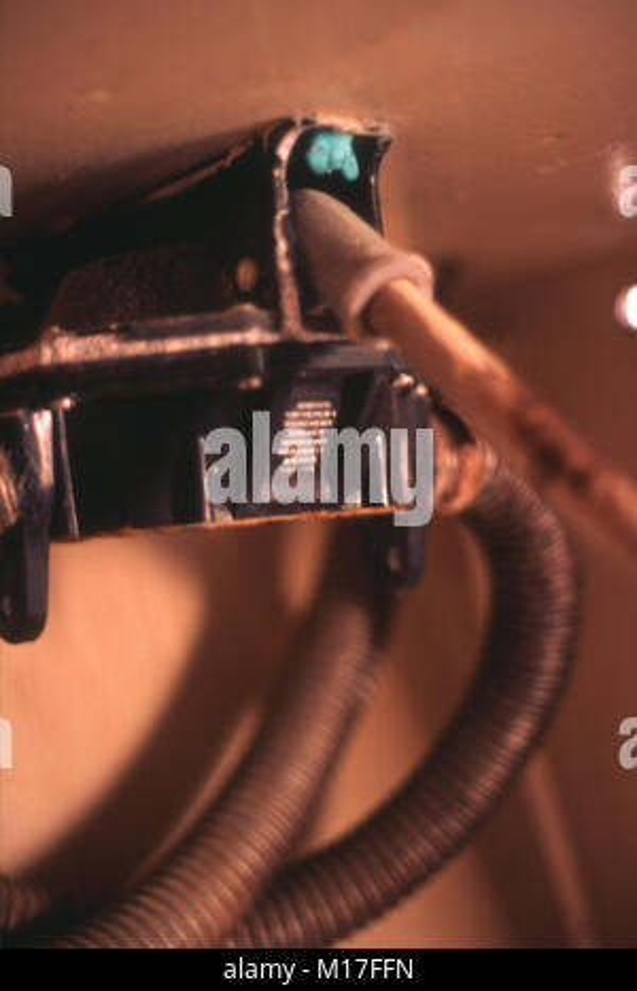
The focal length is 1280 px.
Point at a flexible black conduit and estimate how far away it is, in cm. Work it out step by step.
Pixel: (459, 750)
Edge pixels: (323, 945), (565, 537)
Apparent span = √((565 - 323)² + (945 - 537)²) = 474 px
Physical span ≈ 15.0 cm
Distance = focal length · physical span / apparent span = 1280 · 15.0 / 474 = 40.5 cm
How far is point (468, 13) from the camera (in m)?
0.257
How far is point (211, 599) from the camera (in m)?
0.417
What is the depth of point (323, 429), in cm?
30.0
